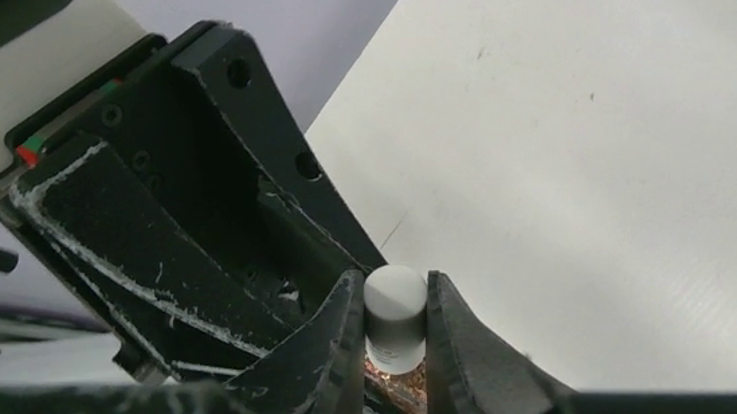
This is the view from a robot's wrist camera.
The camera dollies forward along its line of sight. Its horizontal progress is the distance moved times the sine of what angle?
46°

